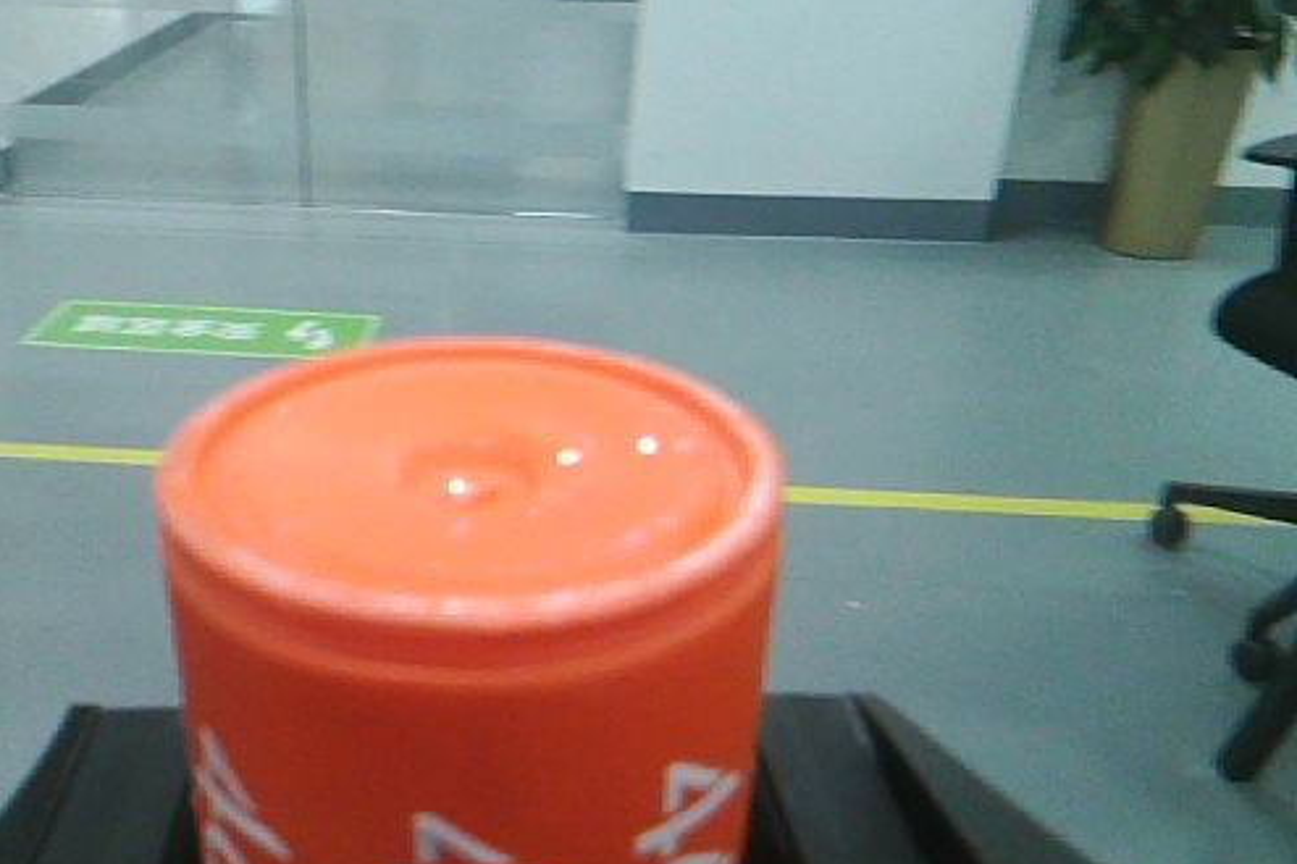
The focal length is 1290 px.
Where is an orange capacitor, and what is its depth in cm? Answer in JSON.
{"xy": [471, 710], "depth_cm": 7.6}
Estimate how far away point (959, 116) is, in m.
3.30
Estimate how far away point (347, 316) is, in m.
2.96
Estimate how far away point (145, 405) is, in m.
2.54
